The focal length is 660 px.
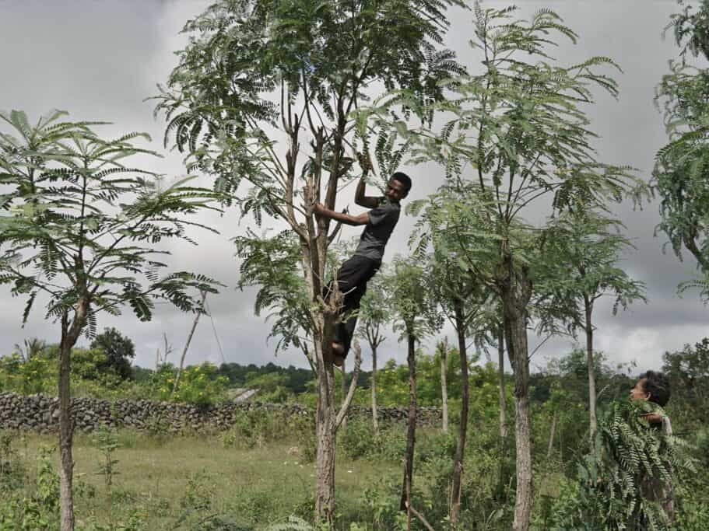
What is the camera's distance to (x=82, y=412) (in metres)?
17.2

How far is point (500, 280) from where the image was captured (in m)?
6.03

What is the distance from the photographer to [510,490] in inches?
329

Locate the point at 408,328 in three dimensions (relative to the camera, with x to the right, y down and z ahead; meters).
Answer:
(0.67, 0.79, 8.32)

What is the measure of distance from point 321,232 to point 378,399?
15.2 metres

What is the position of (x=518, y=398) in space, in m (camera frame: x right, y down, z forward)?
(1.50, 1.21, 6.05)

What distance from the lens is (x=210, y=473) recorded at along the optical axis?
451 inches

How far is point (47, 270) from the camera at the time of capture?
4.70 m

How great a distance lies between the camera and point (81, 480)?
980 centimetres

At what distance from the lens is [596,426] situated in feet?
17.5

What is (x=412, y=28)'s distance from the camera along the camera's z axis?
21.2 ft

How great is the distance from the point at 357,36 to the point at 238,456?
398 inches

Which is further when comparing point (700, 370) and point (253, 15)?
point (700, 370)

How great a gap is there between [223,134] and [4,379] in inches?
632

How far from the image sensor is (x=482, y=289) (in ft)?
27.8

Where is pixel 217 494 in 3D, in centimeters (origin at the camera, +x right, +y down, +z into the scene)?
(-194, 325, 936)

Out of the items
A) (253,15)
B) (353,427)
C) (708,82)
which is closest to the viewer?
(253,15)

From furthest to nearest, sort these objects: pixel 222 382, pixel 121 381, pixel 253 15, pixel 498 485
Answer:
pixel 121 381 → pixel 222 382 → pixel 498 485 → pixel 253 15

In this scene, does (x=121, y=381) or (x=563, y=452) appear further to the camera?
(x=121, y=381)

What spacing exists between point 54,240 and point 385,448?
10.3 m

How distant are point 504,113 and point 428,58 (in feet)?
5.74

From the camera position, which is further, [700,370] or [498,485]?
[700,370]

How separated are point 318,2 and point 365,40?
23.0 inches
